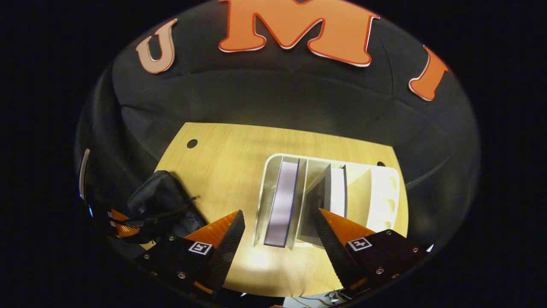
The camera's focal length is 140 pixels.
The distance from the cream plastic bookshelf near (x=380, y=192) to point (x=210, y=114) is 0.67 metres.
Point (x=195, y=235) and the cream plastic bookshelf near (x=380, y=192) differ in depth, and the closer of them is point (x=195, y=235).
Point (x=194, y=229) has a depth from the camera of 0.31 metres.
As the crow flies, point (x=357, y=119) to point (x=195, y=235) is 0.52 metres.
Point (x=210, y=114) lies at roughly 0.52 metres from the camera.
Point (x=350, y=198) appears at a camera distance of 0.34 metres.
